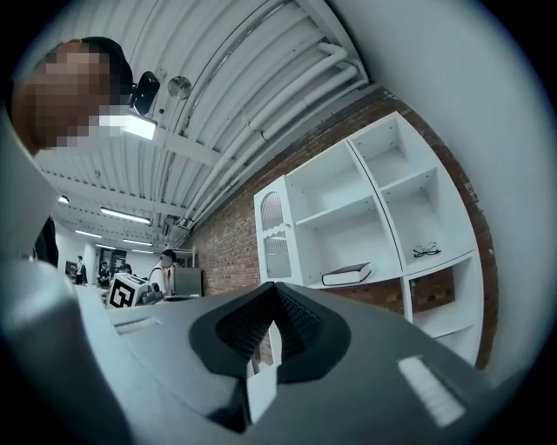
- Find the book and give the pixel.
- [346, 275]
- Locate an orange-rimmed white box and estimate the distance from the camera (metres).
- This photo doesn't show any orange-rimmed white box.
